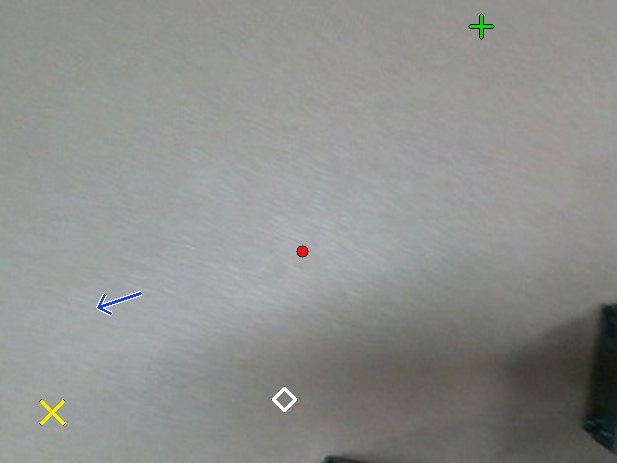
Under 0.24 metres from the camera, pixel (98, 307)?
Yes.
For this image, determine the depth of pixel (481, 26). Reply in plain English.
The distance between the lens and pixel (481, 26) is 0.181 metres.
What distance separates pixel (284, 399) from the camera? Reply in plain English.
The range from the camera to pixel (284, 399) is 0.176 metres.
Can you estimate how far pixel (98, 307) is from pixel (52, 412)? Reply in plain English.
Measured in 3D, the distance from pixel (52, 412) to pixel (98, 307) is 0.028 metres.
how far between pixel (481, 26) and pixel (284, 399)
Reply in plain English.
Measured point to point, pixel (481, 26) and pixel (284, 399) are 0.106 metres apart.
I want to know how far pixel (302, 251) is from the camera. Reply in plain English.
Pixel (302, 251) has a depth from the camera of 0.179 metres.
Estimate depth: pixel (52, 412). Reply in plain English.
By my estimate, pixel (52, 412) is 0.181 metres from the camera.
